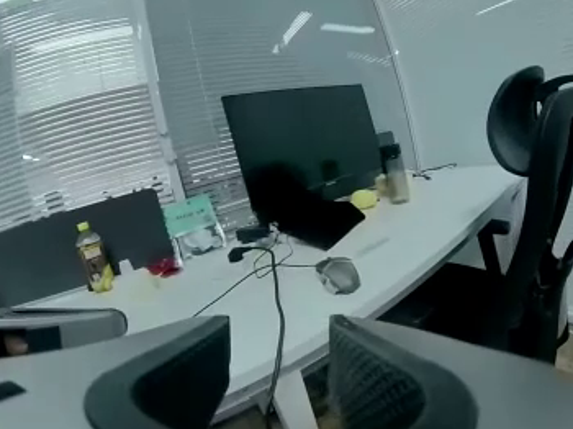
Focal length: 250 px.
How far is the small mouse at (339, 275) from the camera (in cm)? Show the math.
Real size ≈ 6.8 cm
Edge pixels: (318, 275), (359, 275)
Apparent size = 359 − 318 = 41 px
Distance = focal length × real size / apparent size = 250 × 6.8 / 41 = 41.5 cm
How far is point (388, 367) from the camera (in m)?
0.07
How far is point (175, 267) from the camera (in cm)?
68.6
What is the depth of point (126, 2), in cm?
70.9
